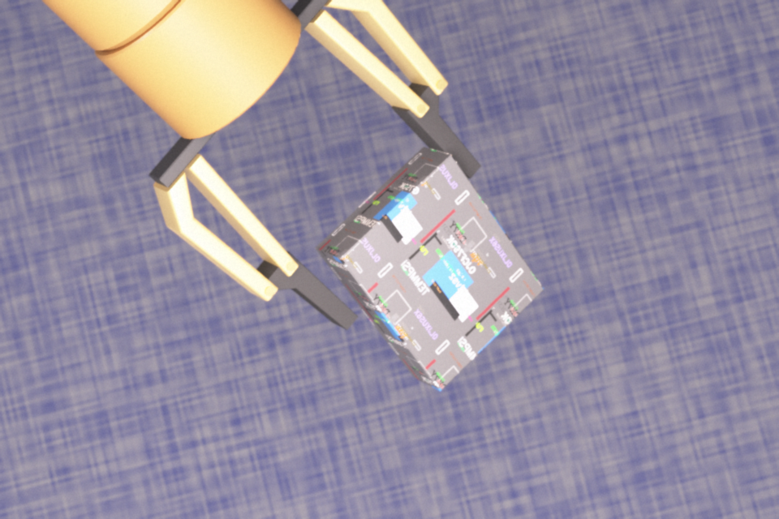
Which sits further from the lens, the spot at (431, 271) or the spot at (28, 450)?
the spot at (28, 450)

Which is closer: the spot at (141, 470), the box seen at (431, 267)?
the box seen at (431, 267)

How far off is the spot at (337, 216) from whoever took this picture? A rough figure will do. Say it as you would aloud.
one hundred nine centimetres

